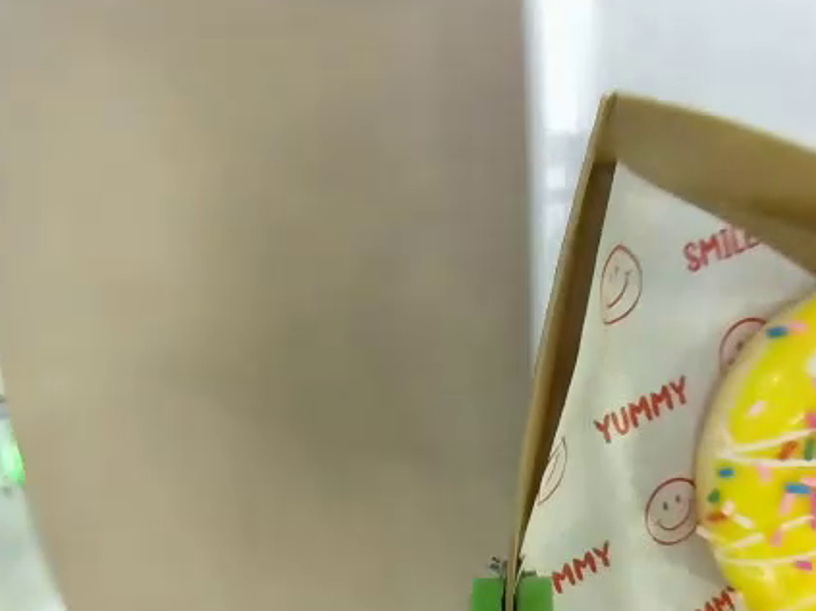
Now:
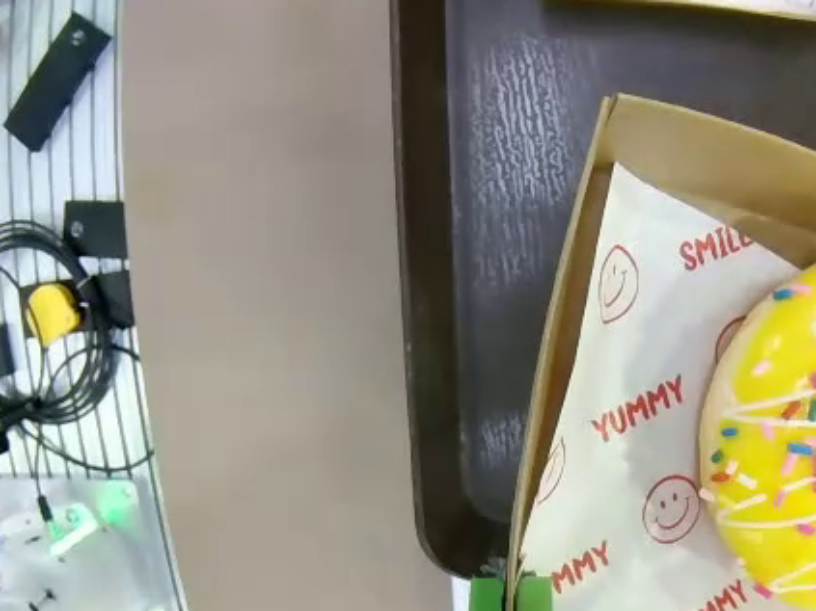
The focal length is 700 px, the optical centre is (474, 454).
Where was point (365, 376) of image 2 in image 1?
[369, 231]
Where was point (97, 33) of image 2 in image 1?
out of view
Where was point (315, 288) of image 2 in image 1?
[271, 43]
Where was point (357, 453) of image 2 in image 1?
[349, 398]
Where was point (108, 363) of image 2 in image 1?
hidden
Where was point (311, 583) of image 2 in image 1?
out of view
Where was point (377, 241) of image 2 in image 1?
out of view
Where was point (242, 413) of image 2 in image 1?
[128, 309]
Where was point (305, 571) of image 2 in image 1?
[254, 610]
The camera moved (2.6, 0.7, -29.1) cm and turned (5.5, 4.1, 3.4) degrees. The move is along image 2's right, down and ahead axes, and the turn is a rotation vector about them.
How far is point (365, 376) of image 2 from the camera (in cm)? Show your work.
Same point in image 1: (369, 231)
Lens distortion: too large to triangulate
Depth by eye ≈ 52.3 cm
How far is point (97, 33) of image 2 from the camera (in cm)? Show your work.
Same point in image 1: out of view, so can't triangulate
Depth by eye ≈ 55.3 cm
